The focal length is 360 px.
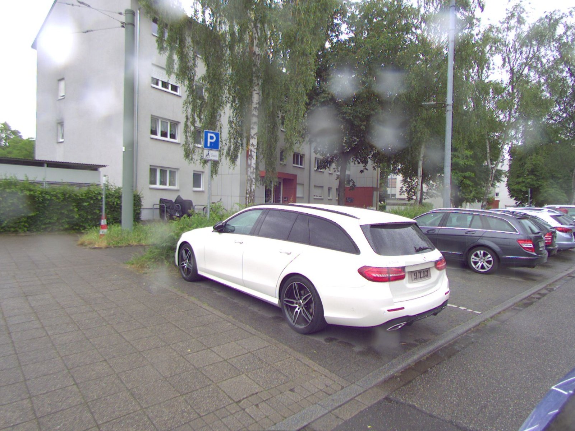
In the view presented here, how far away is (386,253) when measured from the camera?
4591mm

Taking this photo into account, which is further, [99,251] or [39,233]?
[39,233]

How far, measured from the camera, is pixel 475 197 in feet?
166

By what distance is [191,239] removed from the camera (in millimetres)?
6268

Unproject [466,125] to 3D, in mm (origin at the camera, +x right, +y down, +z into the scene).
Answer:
(9552, -4639, 19350)

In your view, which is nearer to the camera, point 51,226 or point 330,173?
point 51,226

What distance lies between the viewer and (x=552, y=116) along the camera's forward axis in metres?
30.3

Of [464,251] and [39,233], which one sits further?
[39,233]

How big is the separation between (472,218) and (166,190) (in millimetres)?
16004

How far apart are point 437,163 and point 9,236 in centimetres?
2976

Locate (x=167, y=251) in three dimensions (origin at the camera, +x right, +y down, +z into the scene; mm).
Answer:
(-2474, 716, 7260)

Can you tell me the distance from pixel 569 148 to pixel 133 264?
1330 inches

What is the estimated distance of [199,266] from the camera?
6.11 meters

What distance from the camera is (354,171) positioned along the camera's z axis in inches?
1666

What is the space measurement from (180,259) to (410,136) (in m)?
21.2

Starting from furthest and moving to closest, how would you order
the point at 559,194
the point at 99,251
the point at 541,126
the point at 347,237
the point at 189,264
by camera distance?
the point at 559,194 > the point at 541,126 > the point at 99,251 > the point at 189,264 > the point at 347,237

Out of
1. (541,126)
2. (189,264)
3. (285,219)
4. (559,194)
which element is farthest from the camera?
(559,194)

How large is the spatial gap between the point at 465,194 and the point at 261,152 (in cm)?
4242

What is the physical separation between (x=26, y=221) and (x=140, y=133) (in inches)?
334

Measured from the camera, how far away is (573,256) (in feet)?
39.3

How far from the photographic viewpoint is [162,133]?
73.1 ft

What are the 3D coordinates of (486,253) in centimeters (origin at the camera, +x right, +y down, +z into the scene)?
(465, 85, 850)

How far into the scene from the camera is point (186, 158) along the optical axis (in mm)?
12039
